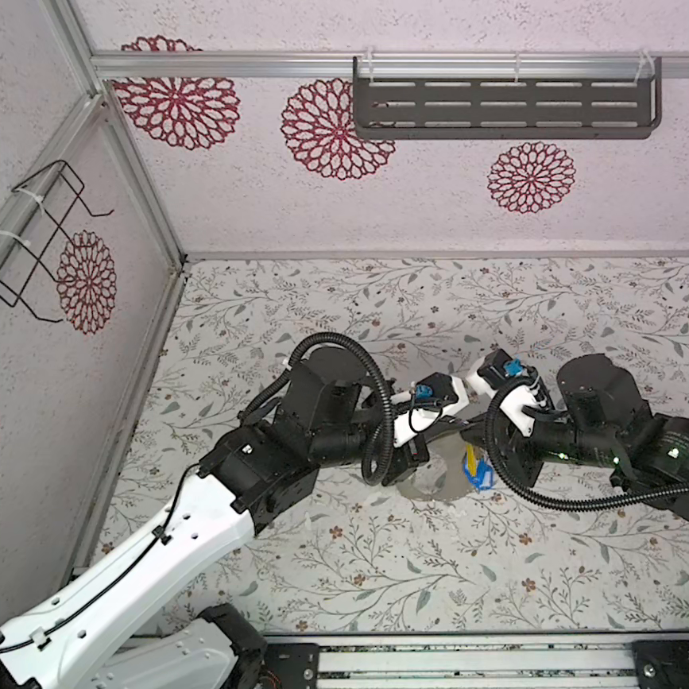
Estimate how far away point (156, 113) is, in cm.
102.3
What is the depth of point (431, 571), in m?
0.841
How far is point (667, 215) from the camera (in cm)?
122.1
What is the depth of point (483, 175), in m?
1.145
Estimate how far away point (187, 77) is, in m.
0.981
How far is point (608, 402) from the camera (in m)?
0.546
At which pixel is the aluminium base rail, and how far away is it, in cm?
(493, 677), 76.9 cm
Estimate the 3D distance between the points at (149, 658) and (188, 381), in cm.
56.3
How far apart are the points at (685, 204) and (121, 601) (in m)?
1.143
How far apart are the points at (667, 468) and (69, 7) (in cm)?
100.8
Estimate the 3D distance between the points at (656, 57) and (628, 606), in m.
0.817
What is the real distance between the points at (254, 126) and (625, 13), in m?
0.639
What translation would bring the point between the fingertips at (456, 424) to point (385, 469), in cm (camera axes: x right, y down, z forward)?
-8.1, 3.7, -5.8
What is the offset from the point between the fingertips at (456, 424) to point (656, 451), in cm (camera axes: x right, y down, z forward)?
17.6, -0.6, -16.2
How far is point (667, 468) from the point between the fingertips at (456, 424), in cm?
25.3
